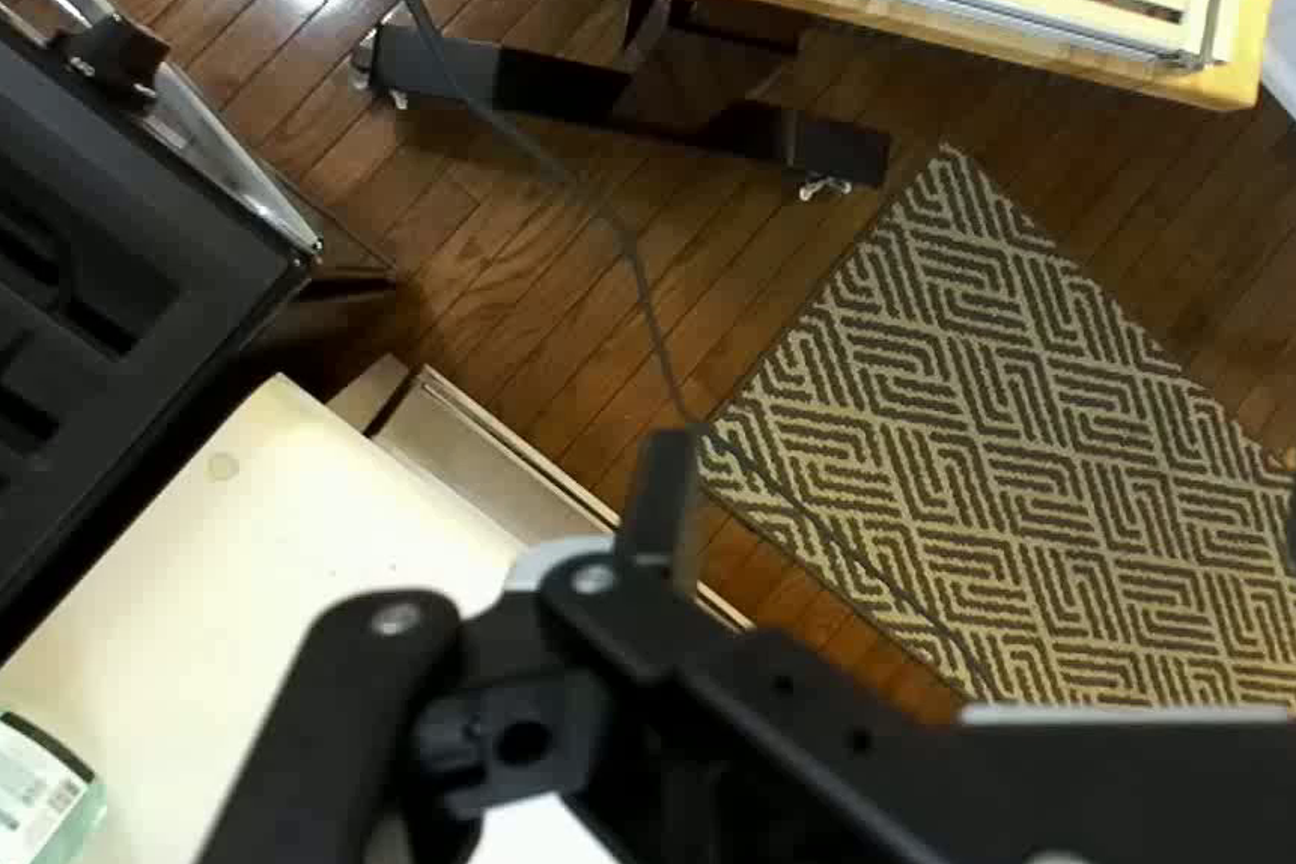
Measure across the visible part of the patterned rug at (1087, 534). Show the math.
Actual size ≈ 58.0 cm
Opposite edges: (947, 686), (1214, 397)
Apparent size = √((1214 - 947)² + (686 - 397)²) = 393 px
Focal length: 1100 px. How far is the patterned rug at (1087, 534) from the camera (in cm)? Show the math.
Distance = focal length × actual size / apparent size = 1100 × 58.0 / 393 = 162.3 cm
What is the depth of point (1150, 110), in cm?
159.8
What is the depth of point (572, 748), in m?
0.116
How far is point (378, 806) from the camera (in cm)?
8.6
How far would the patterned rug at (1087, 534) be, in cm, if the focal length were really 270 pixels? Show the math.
Distance = focal length × actual size / apparent size = 270 × 58.0 / 393 = 39.8 cm
